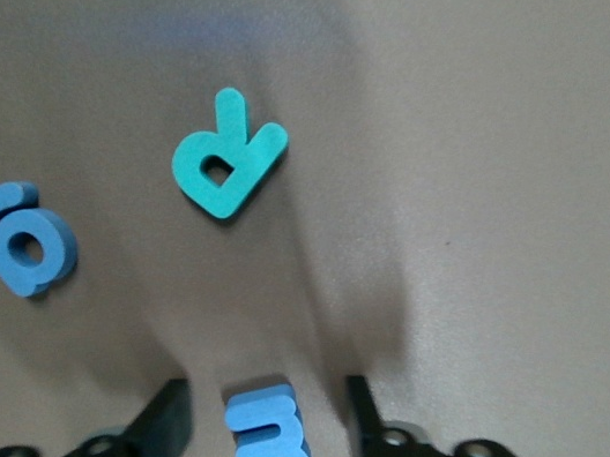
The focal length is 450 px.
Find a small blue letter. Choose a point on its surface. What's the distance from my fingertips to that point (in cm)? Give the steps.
Where the fingertips would meet: at (266, 394), depth ≈ 16.4 cm
Small blue letter: at (267, 440), depth ≈ 14.7 cm
Ahead = object depth - fingertip depth = 14.7 - 16.4 = -1.7 cm
Right of the fingertips ≈ 0.1 cm
Down from the fingertips ≈ 1.0 cm
Straight-line distance = √(ahead² + right² + down²) = √((-1.7)² + 0.1² + 1.0²) = 2.0 cm
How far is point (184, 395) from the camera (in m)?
0.149
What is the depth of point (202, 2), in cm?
13.6
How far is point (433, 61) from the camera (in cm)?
14.0
